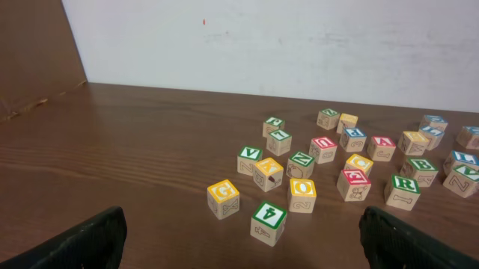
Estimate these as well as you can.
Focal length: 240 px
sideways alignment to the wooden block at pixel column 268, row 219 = 0.029m to the right
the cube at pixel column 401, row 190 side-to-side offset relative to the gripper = 0.199m to the right
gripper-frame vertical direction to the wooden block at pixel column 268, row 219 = down
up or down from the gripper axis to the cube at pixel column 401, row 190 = down
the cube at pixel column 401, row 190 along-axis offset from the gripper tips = 0.168m
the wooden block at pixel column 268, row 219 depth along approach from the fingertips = 0.122m
